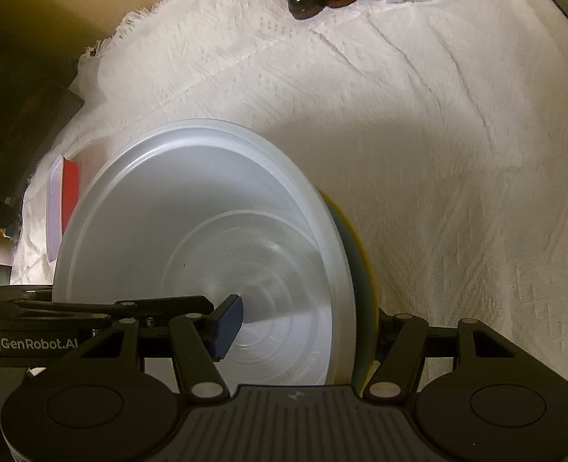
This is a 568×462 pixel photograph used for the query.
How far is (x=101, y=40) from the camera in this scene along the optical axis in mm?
397

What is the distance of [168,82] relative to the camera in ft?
1.246

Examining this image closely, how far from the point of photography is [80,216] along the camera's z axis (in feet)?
0.377

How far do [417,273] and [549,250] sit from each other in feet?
0.307

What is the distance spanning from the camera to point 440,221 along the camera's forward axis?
0.587 ft

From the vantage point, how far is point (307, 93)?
10.24 inches

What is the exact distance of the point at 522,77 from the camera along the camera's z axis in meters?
0.155

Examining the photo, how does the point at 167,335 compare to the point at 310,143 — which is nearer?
the point at 167,335

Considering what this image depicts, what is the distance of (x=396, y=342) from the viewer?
0.246 feet

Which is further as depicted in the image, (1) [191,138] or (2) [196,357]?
(1) [191,138]

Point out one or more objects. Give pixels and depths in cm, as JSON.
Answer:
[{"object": "translucent white plastic bowl", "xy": [211, 240], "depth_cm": 15.4}]

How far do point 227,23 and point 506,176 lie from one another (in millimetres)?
373

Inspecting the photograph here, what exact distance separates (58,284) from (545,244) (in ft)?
0.886

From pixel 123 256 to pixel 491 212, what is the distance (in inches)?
8.46

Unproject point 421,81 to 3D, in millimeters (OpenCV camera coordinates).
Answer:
(110, -121, 205)

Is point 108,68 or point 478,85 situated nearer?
point 478,85

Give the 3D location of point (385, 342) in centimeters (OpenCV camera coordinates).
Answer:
(3.2, 3.5, 8.6)

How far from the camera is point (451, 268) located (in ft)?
0.554
